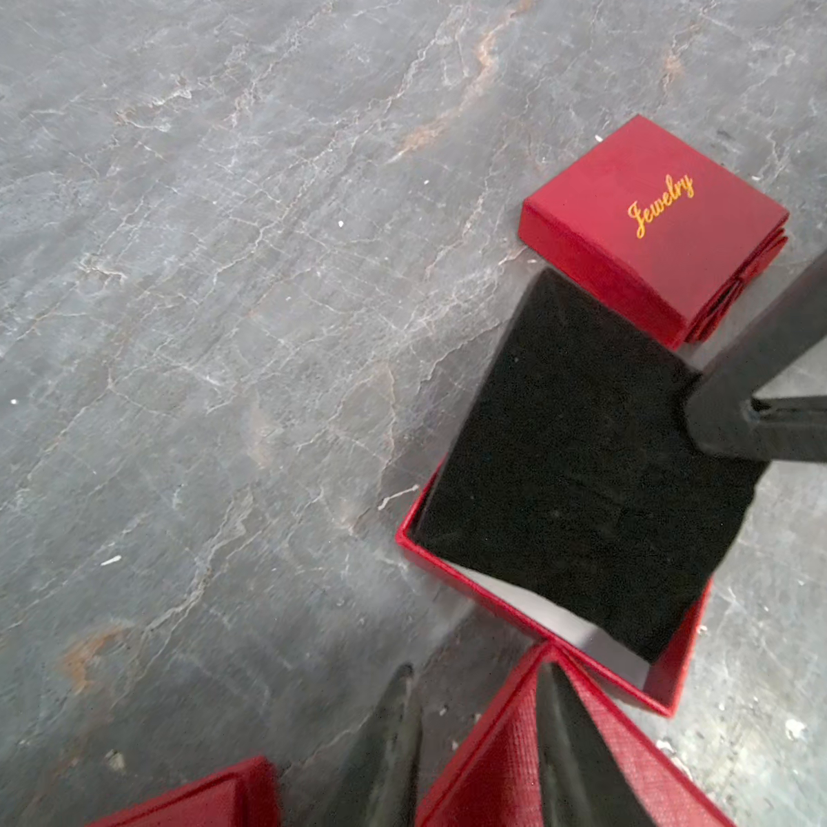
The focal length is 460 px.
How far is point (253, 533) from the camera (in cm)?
15.4
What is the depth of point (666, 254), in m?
0.19
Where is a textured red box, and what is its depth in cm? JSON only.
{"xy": [648, 222], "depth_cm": 19.4}
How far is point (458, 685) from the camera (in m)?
0.14
